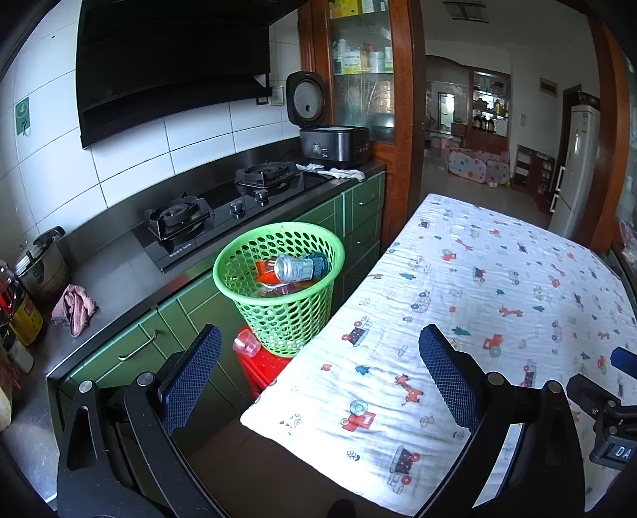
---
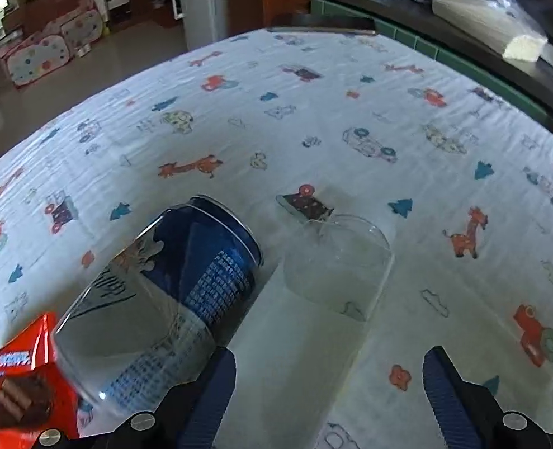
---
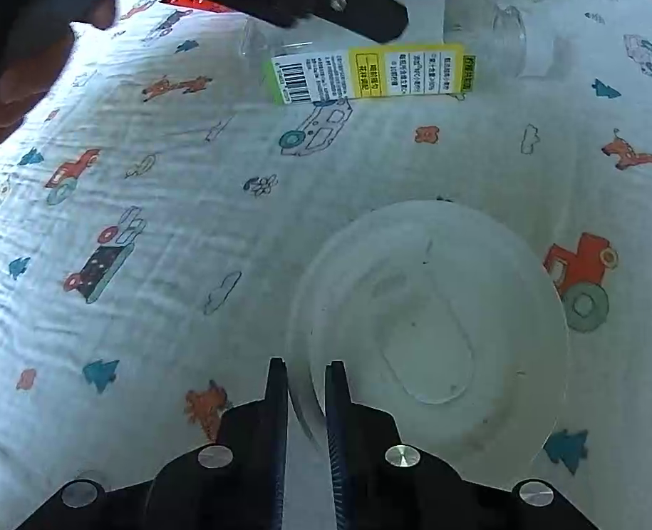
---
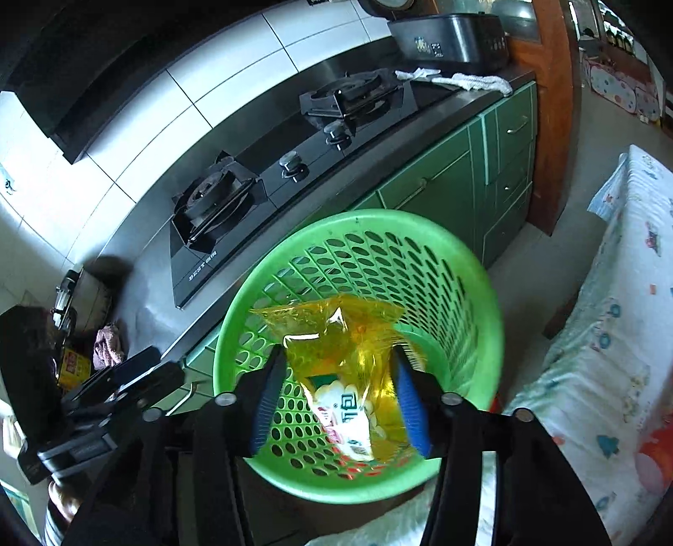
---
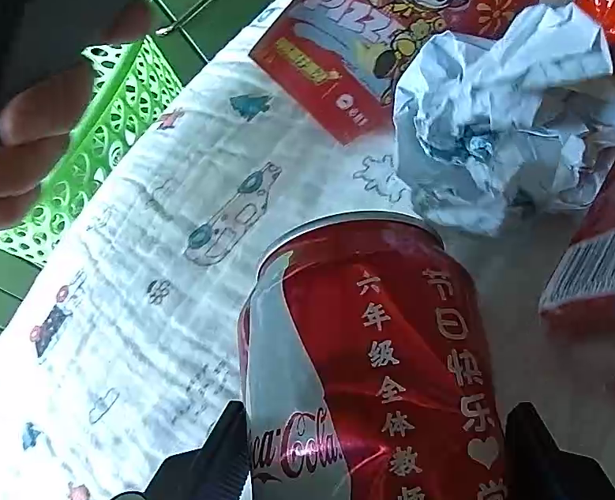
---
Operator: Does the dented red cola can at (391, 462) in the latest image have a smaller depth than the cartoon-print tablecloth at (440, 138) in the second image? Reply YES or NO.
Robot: YES.
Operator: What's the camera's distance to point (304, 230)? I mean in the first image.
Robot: 0.583 meters.
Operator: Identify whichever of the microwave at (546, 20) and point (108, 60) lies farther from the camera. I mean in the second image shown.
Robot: Point (108, 60).
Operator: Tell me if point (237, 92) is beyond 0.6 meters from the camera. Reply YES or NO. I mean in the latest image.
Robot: NO.
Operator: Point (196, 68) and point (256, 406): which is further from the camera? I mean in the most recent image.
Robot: Point (196, 68).
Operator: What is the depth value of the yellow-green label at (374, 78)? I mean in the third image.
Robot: 0.206 meters.
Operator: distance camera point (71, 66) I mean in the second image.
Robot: 2.651 meters.
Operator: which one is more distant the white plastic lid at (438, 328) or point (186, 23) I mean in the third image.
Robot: Point (186, 23).
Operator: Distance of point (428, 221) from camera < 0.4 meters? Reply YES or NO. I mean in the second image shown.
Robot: YES.
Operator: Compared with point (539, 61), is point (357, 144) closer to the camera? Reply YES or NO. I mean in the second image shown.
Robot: YES.
